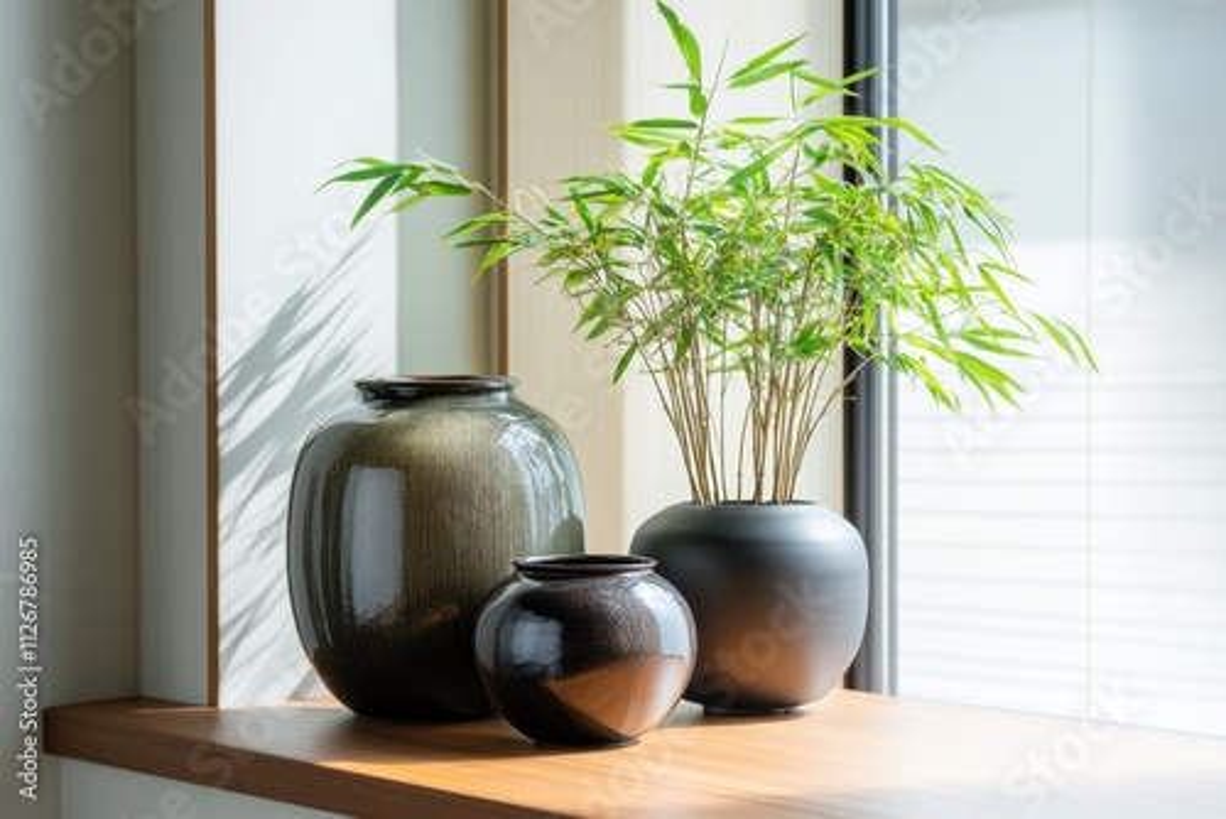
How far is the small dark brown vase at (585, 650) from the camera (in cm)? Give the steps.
Opposite edges: (473, 650), (696, 650)
Real size ≈ 18.4 cm
Apparent size = 696 - 473 = 223 px
Focal length ≈ 2710 px
Depth = focal length · real size / apparent size = 2710 · 18.4 / 223 = 223.6 cm
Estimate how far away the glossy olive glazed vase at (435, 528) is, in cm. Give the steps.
Opposite edges: (435, 375), (435, 720)
Real size ≈ 29.8 cm
Apparent size = 720 - 375 = 345 px
Depth = focal length · real size / apparent size = 2710 · 29.8 / 345 = 234.1 cm
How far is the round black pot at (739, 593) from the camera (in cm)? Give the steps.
Opposite edges: (629, 552), (866, 552)
Real size ≈ 20.8 cm
Apparent size = 866 - 629 = 237 px
Depth = focal length · real size / apparent size = 2710 · 20.8 / 237 = 237.8 cm
